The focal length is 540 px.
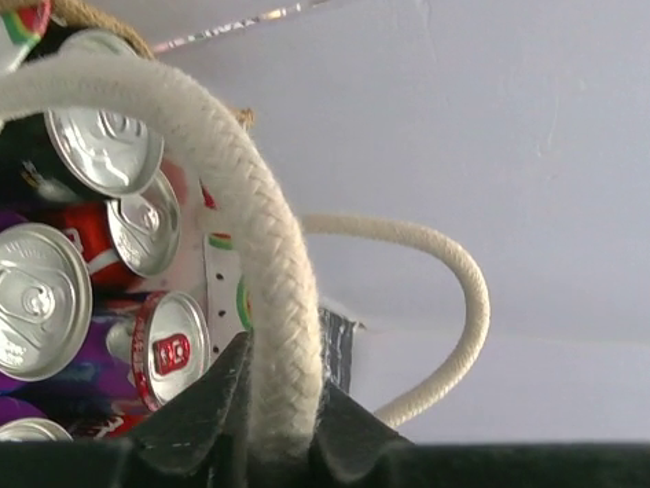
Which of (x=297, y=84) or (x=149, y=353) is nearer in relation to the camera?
(x=149, y=353)

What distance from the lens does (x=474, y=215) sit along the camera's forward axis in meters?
0.44

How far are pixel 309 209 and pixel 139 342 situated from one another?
0.25m

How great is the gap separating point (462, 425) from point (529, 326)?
19.6cm

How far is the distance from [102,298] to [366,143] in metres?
0.19

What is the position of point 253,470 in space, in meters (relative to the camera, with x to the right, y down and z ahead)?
(-0.011, 0.036, 0.084)

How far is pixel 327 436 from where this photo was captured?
0.255 ft

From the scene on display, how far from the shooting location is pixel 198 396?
0.09m

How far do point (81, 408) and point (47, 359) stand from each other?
3.9cm

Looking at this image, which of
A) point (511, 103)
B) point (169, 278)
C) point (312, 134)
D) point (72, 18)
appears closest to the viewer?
point (72, 18)

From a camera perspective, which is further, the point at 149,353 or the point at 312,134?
the point at 312,134

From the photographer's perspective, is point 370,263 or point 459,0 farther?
point 370,263

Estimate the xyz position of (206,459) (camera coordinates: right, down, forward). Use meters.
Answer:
(-0.014, 0.026, 0.062)

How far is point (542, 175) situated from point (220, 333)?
9.37 inches

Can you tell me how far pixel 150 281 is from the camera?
0.23 meters

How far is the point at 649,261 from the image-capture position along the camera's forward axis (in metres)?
0.53

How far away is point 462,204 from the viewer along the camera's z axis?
16.42 inches

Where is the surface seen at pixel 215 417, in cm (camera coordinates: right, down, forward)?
(-1.8, 2.8, 8.5)

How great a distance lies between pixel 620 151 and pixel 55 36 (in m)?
0.31

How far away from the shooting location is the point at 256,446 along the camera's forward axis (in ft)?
0.28

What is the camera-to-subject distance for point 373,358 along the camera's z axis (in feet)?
3.17

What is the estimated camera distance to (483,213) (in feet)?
1.42

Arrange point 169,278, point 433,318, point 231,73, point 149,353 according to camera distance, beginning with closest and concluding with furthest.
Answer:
point 149,353 < point 169,278 < point 231,73 < point 433,318
